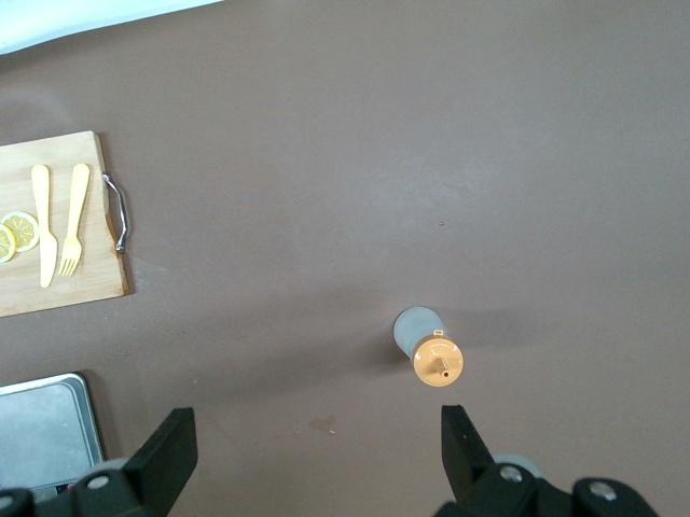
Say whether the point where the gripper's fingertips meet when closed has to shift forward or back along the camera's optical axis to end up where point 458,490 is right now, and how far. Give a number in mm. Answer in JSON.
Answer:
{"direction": "back", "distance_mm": 34}

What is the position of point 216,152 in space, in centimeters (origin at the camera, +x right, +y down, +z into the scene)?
(-19.0, -15.6, 60.1)

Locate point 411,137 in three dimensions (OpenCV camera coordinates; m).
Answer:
(0.090, -0.175, 0.592)

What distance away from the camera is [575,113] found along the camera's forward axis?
1.913 feet

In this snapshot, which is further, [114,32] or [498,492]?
[114,32]

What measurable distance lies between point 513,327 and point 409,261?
180mm

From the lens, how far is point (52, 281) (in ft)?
1.96

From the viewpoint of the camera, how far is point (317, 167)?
598mm

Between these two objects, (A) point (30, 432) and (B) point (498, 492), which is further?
(A) point (30, 432)

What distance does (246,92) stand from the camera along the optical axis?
0.59 metres

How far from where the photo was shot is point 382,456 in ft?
2.02

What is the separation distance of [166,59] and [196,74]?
4.9cm

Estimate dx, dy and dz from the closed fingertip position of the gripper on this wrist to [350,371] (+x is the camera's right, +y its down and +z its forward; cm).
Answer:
(1.6, 10.3, 44.6)

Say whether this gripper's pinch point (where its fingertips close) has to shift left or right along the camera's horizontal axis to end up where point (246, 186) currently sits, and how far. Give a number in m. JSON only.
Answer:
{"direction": "left", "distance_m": 0.135}

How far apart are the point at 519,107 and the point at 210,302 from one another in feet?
1.72

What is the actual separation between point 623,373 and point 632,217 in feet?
0.74

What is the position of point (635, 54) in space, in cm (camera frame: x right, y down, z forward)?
(40.2, -28.7, 57.6)

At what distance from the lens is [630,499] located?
93 mm

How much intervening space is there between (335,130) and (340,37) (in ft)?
0.43

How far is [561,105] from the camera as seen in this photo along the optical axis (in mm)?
583

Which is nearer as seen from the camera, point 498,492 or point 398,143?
point 498,492

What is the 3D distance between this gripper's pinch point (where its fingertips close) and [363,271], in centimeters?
44.3

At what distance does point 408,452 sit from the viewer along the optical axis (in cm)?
61.4

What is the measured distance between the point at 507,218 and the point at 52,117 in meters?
0.68

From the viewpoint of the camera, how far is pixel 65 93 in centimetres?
60.3
